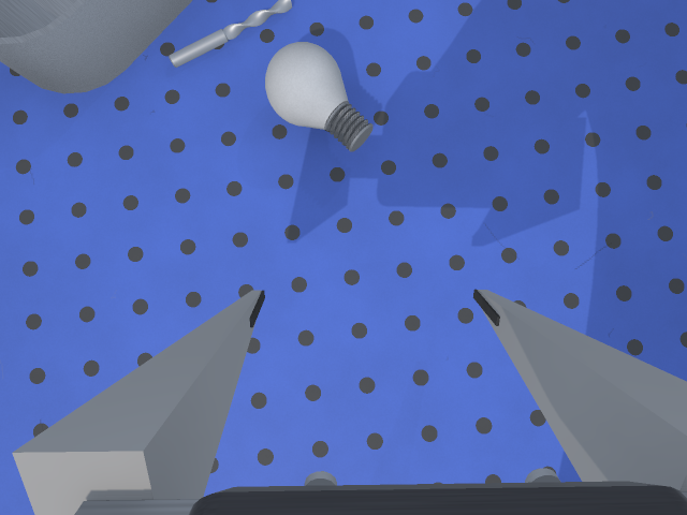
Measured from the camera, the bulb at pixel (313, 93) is 17 centimeters away.
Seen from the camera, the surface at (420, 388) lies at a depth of 19 centimeters.
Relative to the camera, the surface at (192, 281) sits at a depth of 19 centimeters.
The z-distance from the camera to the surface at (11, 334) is 19 centimeters.
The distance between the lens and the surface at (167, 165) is 20 centimeters.
